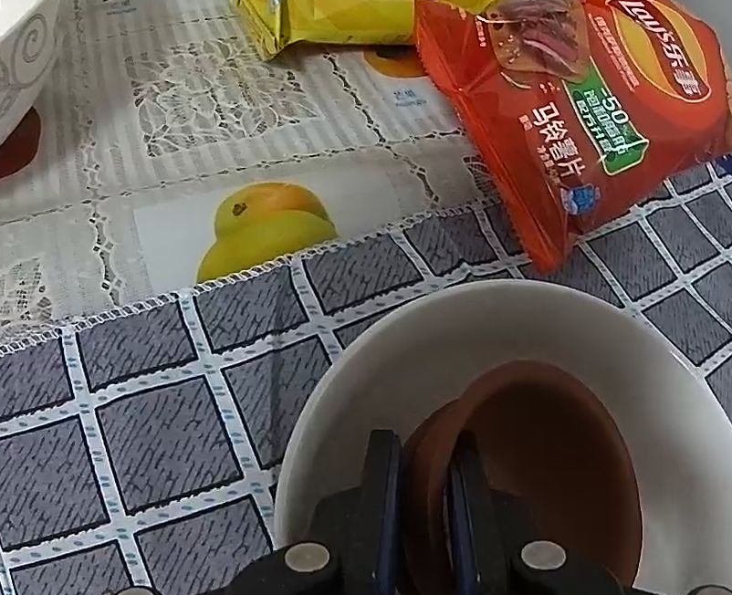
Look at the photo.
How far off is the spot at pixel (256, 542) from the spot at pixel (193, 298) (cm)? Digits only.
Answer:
8
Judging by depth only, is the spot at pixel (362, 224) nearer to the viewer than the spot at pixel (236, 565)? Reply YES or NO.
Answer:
NO
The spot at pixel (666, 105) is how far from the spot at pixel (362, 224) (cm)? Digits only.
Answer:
15
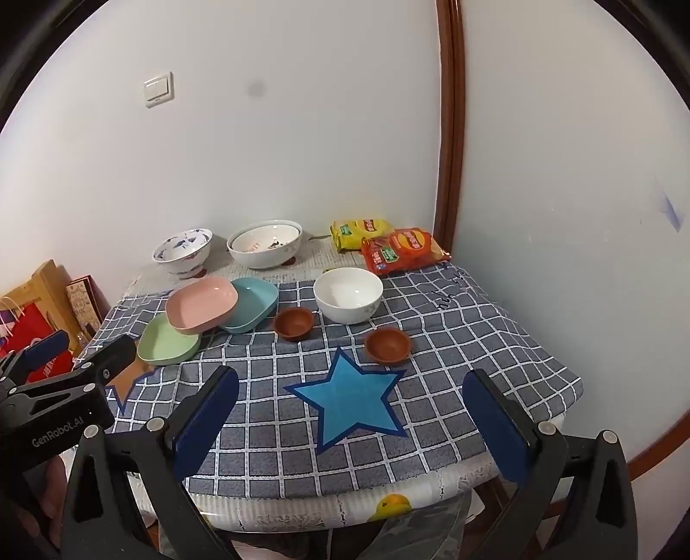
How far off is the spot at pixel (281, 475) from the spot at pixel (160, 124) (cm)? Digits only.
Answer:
83
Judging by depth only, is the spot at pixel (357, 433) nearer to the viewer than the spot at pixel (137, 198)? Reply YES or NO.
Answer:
YES
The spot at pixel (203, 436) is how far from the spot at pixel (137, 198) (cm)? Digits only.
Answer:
83
